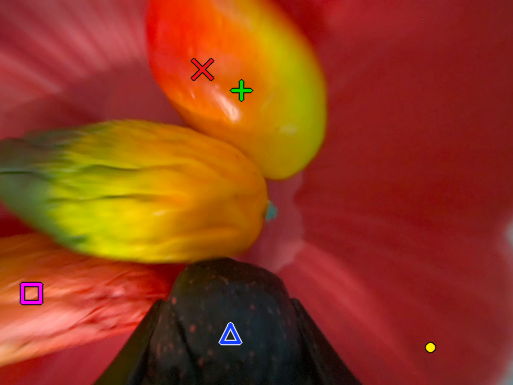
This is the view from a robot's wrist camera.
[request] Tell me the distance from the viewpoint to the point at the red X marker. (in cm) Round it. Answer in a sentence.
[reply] Seen from the camera, the point at the red X marker lies at a depth of 7 cm.
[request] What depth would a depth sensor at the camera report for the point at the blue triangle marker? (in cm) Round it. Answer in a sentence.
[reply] Measured from the camera, the point at the blue triangle marker is 6 cm away.
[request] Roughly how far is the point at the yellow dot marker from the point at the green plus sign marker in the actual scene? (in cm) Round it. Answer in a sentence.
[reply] The Euclidean distance from the point at the yellow dot marker to the point at the green plus sign marker measures 11 cm.
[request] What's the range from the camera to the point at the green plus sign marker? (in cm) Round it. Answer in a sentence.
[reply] Along the camera's viewing axis, the point at the green plus sign marker is 7 cm out.
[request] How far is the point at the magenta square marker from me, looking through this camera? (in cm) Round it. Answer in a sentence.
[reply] The distance between the lens and the point at the magenta square marker is 7 cm.
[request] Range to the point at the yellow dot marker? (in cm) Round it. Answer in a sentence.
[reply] The depth at the point at the yellow dot marker is 9 cm.
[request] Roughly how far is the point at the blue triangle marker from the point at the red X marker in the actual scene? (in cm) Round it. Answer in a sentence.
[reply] Between the point at the blue triangle marker and the point at the red X marker, the distance is 8 cm.
